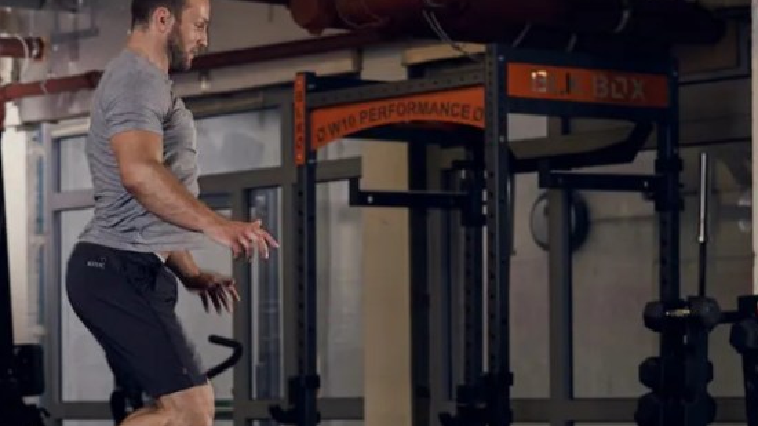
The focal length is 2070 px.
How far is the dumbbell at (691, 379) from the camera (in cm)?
613.7
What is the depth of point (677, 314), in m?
6.014
